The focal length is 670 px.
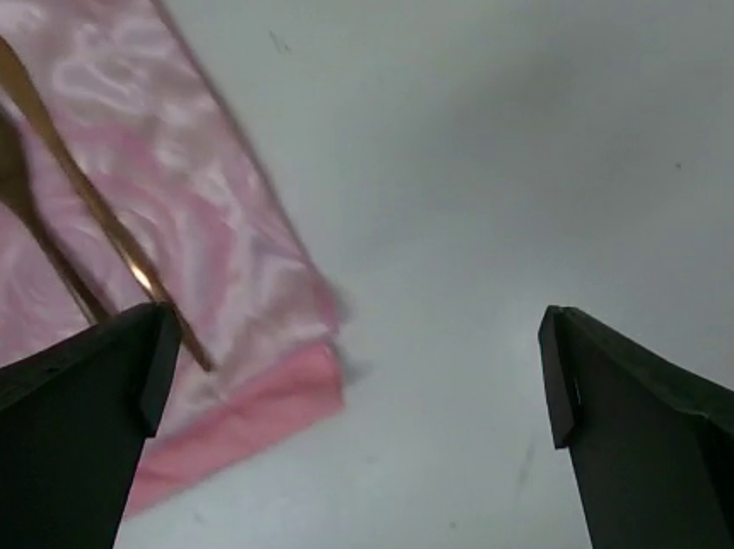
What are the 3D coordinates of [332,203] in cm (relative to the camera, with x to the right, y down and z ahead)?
(-1.8, -3.7, 34.7)

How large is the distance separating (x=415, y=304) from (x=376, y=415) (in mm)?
65

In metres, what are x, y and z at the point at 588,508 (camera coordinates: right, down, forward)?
(0.042, 0.044, 0.127)

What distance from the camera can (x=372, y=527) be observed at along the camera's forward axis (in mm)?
381

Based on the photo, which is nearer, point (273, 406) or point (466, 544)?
point (273, 406)

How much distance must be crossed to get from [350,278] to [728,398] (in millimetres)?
269

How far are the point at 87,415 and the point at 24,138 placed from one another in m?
0.258

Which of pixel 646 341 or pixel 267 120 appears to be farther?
pixel 646 341

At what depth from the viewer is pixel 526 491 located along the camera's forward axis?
1.257 ft

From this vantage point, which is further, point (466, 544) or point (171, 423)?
point (466, 544)

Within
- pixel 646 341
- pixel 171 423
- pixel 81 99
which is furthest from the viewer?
pixel 646 341

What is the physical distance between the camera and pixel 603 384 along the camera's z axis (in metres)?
0.117

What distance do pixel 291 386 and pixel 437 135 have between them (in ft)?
0.491

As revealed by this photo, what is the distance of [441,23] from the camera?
0.334 meters

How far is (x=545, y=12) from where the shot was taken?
0.336 metres

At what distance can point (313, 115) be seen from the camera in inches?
13.33

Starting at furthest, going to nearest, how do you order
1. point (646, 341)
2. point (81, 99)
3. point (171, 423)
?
1. point (646, 341)
2. point (171, 423)
3. point (81, 99)

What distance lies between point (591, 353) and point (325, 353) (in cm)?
23.8

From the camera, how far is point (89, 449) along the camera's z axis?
11.7cm

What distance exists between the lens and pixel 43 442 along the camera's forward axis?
10.2 centimetres

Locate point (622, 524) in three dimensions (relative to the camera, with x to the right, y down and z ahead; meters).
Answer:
(0.041, 0.040, 0.108)

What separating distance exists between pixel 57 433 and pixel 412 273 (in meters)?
0.262

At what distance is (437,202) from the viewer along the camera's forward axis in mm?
350
